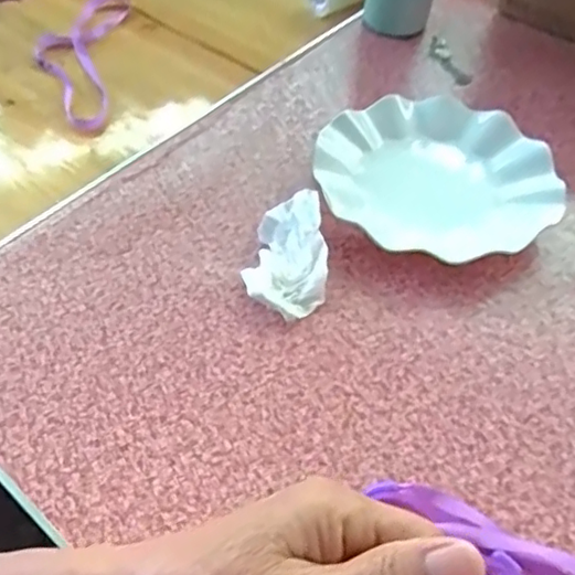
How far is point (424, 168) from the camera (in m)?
0.522
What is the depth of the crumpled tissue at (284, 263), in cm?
48.2
